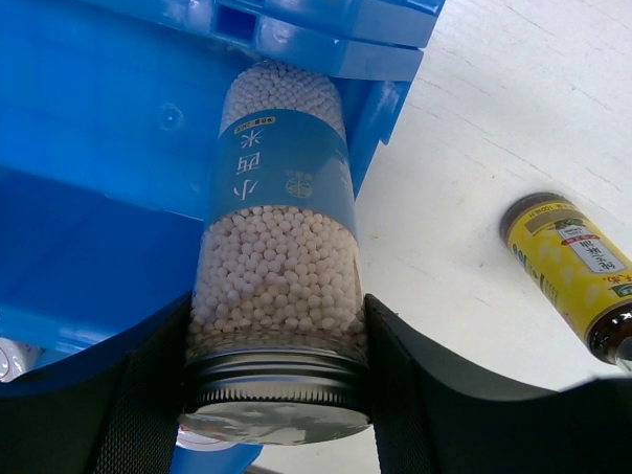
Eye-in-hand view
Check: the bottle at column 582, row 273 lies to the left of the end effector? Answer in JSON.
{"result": false}
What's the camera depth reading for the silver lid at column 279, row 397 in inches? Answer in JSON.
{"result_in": 3.8}
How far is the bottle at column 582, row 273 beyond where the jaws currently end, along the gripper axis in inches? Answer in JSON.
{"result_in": 1.3}
